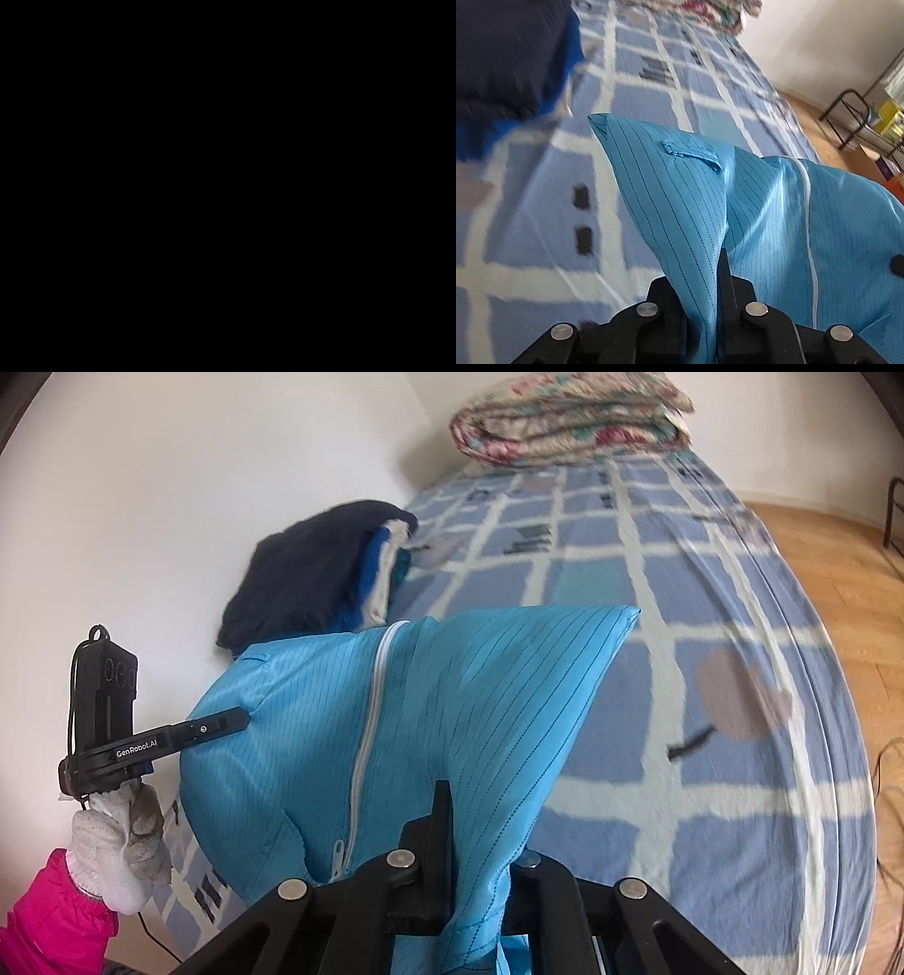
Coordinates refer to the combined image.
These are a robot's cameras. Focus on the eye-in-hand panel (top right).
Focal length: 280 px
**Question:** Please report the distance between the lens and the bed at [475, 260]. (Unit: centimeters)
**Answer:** 21.0 cm

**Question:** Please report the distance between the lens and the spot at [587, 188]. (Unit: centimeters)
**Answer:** 32.5 cm

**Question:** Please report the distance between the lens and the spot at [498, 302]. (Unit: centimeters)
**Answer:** 19.9 cm

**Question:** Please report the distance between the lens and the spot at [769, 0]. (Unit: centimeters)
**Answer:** 135.6 cm

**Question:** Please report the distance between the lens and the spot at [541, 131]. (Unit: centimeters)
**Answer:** 34.0 cm

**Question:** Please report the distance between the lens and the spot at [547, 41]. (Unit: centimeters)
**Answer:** 27.4 cm

